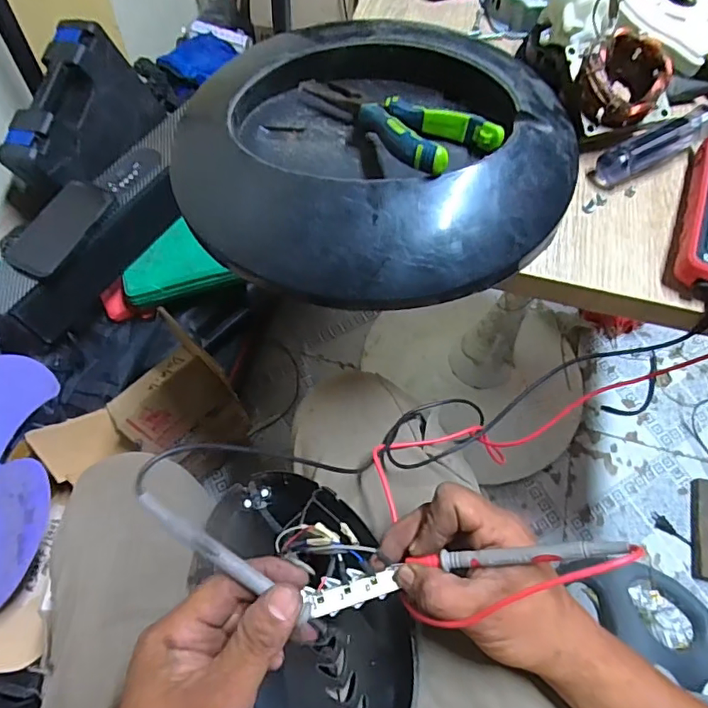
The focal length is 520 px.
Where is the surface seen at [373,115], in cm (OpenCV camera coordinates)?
(1.4, -17.4, 37.7)

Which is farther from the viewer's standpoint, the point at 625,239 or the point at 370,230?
the point at 625,239

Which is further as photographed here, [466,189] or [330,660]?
[330,660]

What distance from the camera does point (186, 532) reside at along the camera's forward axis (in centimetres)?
27.6

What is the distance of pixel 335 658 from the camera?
1.274 ft

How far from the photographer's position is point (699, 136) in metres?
0.411

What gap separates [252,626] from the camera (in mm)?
259

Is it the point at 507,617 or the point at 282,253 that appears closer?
the point at 507,617

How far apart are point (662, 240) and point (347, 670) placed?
1.295 ft

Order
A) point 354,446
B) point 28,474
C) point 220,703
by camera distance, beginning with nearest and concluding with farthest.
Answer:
point 220,703, point 354,446, point 28,474

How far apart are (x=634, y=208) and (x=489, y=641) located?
0.326 meters

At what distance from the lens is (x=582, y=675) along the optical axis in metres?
0.313

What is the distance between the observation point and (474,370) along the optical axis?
3.361ft

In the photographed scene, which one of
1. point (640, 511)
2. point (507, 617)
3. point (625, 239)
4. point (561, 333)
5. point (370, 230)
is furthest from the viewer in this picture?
point (561, 333)

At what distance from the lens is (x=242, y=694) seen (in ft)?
0.799

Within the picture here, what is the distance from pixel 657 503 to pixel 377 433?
849 millimetres

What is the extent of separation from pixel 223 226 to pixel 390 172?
5.19 inches

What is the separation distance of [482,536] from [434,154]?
0.810 ft

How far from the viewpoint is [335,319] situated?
118.1 centimetres

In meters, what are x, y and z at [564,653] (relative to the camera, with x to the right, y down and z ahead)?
(0.128, 0.182, 0.314)

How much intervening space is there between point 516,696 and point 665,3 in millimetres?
581

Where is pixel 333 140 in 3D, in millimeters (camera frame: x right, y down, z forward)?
(-17, -169, 409)

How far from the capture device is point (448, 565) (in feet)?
1.076
